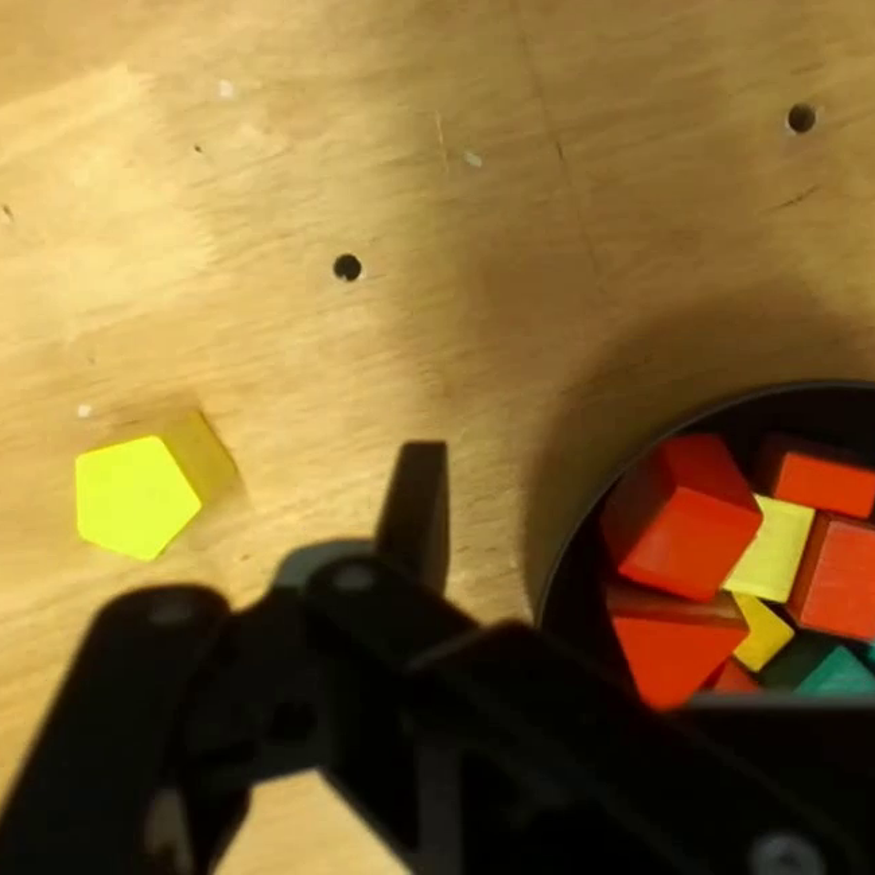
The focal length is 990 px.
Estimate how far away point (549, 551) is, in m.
0.353
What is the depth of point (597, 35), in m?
0.323
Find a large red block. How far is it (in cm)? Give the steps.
Location: (683, 516)
Endpoints: (637, 582), (726, 449)
Span in the image = √((726 − 637)² + (582 − 449)²) = 160 px
Actual span ≈ 5.3 cm
Depth = focal length × actual span / span in the image = 990 × 5.3 / 160 = 32.8 cm
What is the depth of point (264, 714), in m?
0.111
